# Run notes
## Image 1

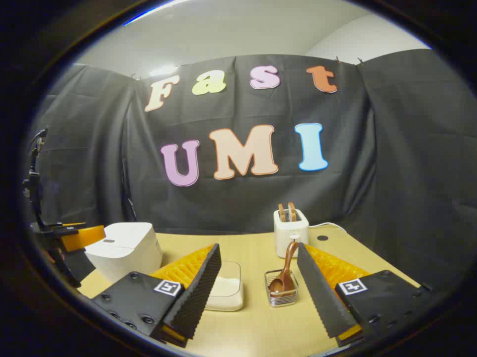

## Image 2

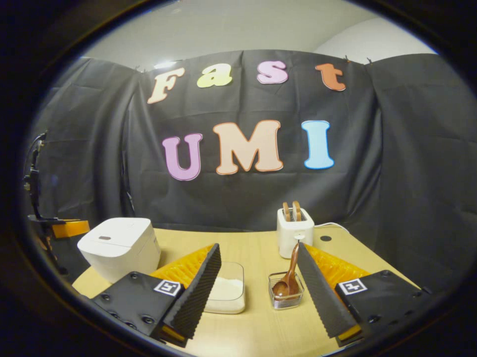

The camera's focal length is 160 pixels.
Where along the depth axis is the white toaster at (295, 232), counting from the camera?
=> The camera is 48 cm from the white toaster at (295, 232).
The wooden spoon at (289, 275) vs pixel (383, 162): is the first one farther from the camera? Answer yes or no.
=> no
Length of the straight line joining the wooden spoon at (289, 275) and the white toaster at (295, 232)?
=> Around 21 cm.
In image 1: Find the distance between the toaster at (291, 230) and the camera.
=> Roughly 51 cm.
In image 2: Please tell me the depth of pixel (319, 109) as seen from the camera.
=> It's about 78 cm away.
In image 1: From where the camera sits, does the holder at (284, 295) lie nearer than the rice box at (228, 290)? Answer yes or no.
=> yes
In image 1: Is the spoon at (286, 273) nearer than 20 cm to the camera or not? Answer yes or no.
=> no
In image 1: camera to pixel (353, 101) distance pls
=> That's 73 cm.
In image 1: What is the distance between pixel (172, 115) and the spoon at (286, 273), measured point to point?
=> Somewhere around 112 cm.
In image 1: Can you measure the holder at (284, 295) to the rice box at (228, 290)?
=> About 18 cm apart.
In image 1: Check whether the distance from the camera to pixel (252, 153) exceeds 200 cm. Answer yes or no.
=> no
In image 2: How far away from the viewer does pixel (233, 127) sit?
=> Looks like 85 cm.
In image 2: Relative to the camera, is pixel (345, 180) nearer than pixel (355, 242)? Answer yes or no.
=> no
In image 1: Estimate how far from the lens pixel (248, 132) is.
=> It's about 88 cm away.
